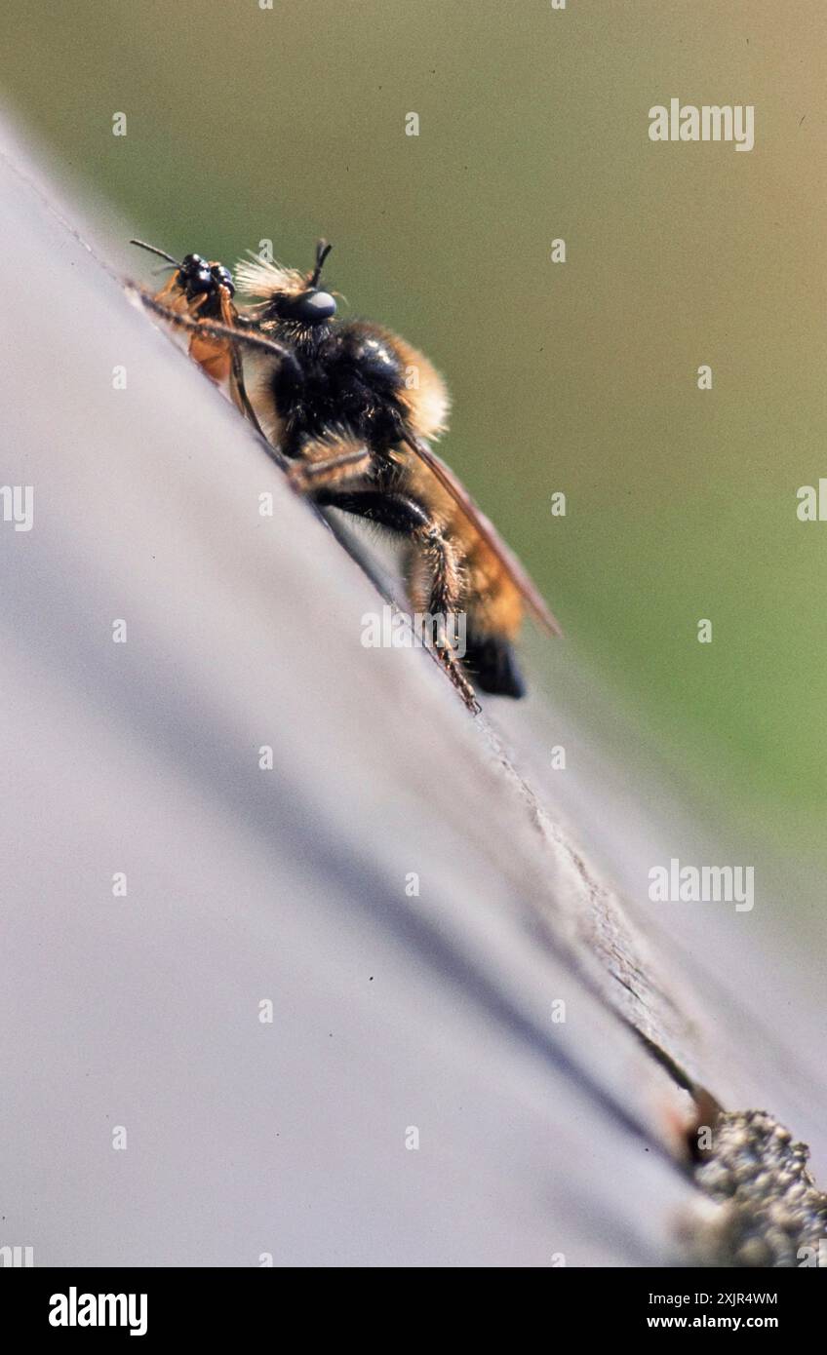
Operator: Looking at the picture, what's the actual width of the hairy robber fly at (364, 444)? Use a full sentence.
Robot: The width of the hairy robber fly at (364, 444) is 0.8 centimeters.
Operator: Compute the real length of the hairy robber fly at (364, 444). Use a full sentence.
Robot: Tip to tip, the hairy robber fly at (364, 444) measures about 2.4 centimeters.
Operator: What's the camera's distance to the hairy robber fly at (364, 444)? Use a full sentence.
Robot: The hairy robber fly at (364, 444) is at a depth of 7.8 centimeters.
